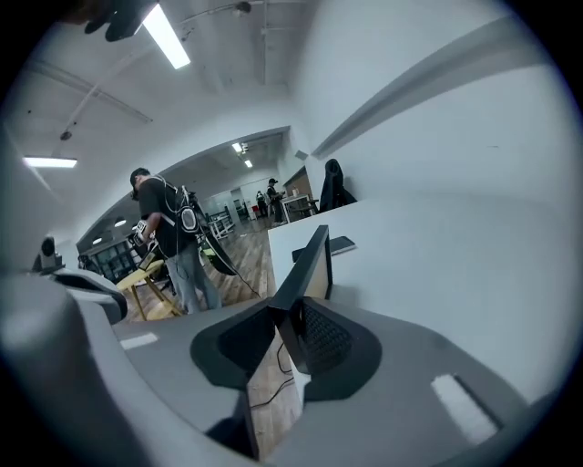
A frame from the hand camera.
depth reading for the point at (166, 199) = 81 cm
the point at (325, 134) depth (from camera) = 151 cm
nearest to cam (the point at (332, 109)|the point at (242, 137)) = the point at (332, 109)
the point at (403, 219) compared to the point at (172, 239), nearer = the point at (403, 219)
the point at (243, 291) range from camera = 165 cm
